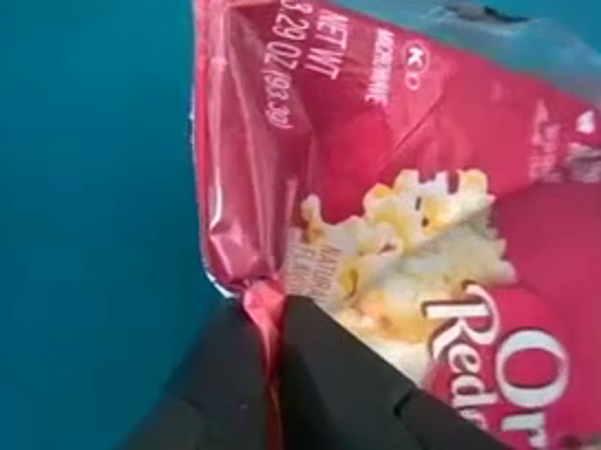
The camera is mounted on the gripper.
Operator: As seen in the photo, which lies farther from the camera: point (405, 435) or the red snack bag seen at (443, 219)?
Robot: the red snack bag seen at (443, 219)
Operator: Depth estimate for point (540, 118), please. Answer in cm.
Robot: 13.1 cm
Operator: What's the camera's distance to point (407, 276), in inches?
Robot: 4.9 in
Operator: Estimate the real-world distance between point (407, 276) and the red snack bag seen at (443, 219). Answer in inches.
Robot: 0.4 in
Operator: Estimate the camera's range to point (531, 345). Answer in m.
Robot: 0.135 m
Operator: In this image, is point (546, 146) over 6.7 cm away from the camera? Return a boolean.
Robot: true
